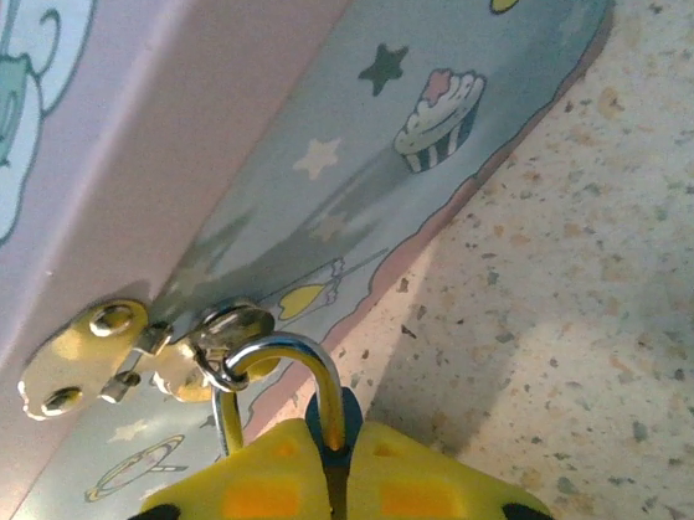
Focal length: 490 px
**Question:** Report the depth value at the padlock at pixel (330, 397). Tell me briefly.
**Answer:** 3.3 in.

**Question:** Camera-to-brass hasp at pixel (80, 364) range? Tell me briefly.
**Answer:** Estimated at 2.6 in.

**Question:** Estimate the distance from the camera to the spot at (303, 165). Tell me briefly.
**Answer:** 2.5 in.

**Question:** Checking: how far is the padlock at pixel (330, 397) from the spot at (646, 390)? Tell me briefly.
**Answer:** My estimate is 2.1 in.

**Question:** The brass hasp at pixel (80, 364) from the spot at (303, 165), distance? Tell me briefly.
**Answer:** Somewhere around 1.6 in.

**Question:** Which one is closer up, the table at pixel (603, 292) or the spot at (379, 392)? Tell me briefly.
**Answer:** The nearer one is the table at pixel (603, 292).

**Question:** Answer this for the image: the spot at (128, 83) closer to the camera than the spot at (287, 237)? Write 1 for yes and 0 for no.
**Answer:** 1

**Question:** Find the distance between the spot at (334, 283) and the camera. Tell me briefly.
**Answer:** I'd say 3.7 in.

